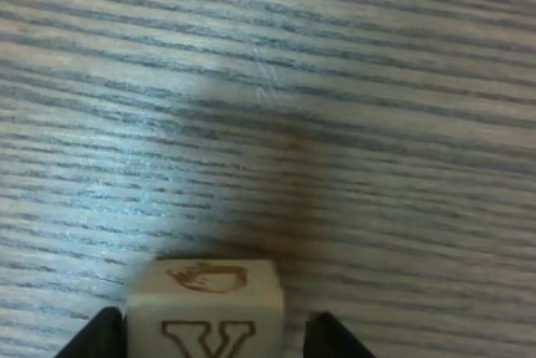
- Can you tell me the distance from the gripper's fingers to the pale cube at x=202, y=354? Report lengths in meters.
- 0.011m
